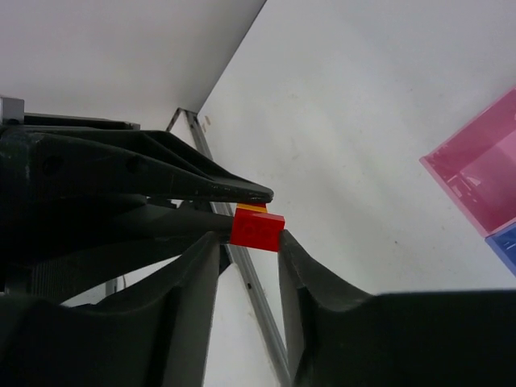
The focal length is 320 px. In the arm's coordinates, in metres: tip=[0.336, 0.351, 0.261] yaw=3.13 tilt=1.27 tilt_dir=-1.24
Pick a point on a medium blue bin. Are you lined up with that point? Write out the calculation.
Medium blue bin: pixel (502, 242)
Where the gripper would land if lowered vertically: (435, 254)
Gap right in the image ≈ 0.066 m
Gap up in the image ≈ 0.002 m
Image right, in the arm's axes = (cos(yaw), sin(yaw)) = (cos(3.13), sin(3.13)) = (-1.000, 0.012)
Image up, in the arm's axes = (-sin(yaw), cos(yaw)) = (-0.012, -1.000)
Move = gap right * image right + gap up * image up = 0.066 * (-1.000, 0.012) + 0.002 * (-0.012, -1.000) = (-0.066, -0.001) m
New position = tip + move = (0.336, 0.351) + (-0.066, -0.001) = (0.270, 0.350) m
Length of the move = sqrt((-0.066)^2 + (-0.001)^2) = 0.066 m
Lined up (within 0.02 m)? 0.066 >= 0.02, so no
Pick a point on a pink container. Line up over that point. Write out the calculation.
Pink container: pixel (473, 165)
Where the gripper would land if lowered vertically: (435, 254)
Gap right in the image ≈ 0.045 m
Gap up in the image ≈ 0.076 m
Image right, in the arm's axes = (cos(yaw), sin(yaw)) = (cos(3.13), sin(3.13)) = (-1.000, 0.012)
Image up, in the arm's axes = (-sin(yaw), cos(yaw)) = (-0.012, -1.000)
Move = gap right * image right + gap up * image up = 0.045 * (-1.000, 0.012) + 0.076 * (-0.012, -1.000) = (-0.046, -0.075) m
New position = tip + move = (0.336, 0.351) + (-0.046, -0.075) = (0.290, 0.276) m
Length of the move = sqrt((-0.046)^2 + (-0.075)^2) = 0.088 m
Already lined up (within 0.02 m)? 0.088 >= 0.02, so no
